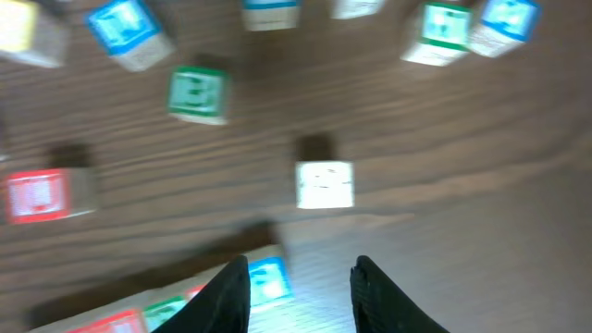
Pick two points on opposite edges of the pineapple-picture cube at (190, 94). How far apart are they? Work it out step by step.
Actual span ≈ 3.3 cm
Edge pixels: (170, 93), (224, 97)
Span in the image = √((224 - 170)² + (97 - 93)²) = 54 px
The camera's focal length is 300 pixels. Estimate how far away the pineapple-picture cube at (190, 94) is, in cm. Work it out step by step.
Depth = focal length · actual span / span in the image = 300 · 3.3 / 54 = 18.3 cm
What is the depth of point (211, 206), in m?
0.216
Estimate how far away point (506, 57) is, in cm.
23.6
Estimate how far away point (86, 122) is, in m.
0.209
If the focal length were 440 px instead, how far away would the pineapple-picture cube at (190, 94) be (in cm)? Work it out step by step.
Depth = focal length · actual span / span in the image = 440 · 3.3 / 54 = 26.9 cm
